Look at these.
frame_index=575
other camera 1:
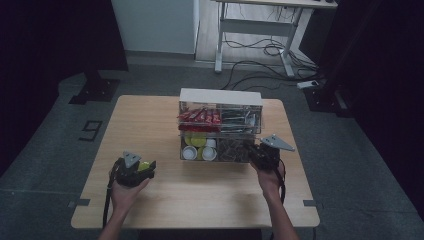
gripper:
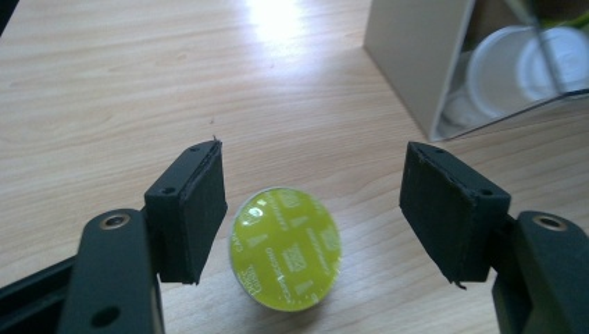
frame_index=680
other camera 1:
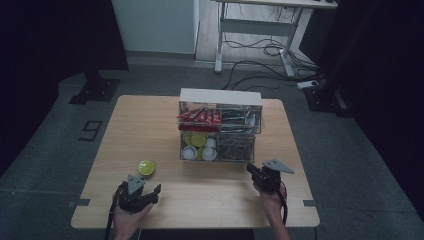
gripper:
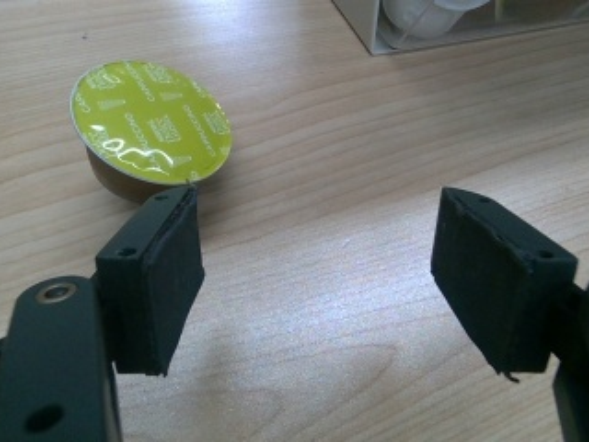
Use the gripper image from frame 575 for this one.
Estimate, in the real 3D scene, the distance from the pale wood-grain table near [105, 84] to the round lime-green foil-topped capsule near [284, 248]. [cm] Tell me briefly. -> Somewhere around 21.8 centimetres.
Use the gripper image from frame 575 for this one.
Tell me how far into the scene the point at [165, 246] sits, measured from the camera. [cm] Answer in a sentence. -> It's about 7.5 centimetres away.
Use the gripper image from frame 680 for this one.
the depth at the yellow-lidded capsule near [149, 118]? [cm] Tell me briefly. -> About 13.4 centimetres.
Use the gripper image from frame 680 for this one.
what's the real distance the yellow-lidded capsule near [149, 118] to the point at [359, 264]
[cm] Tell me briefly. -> Somewhere around 8.9 centimetres.
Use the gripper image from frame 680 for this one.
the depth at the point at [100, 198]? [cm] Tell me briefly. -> Roughly 15.8 centimetres from the viewpoint.
